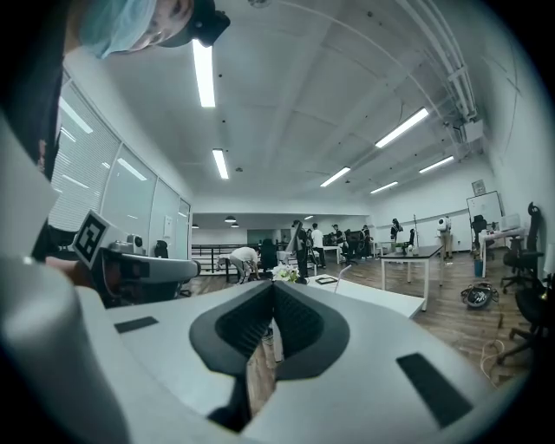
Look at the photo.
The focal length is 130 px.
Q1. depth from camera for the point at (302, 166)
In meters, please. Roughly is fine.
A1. 4.38

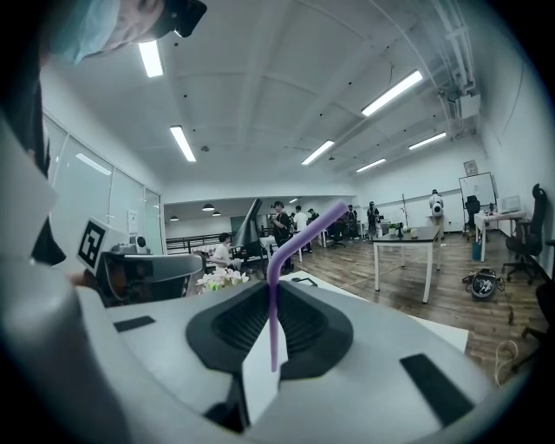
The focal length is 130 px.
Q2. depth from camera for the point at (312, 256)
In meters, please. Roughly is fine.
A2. 3.83

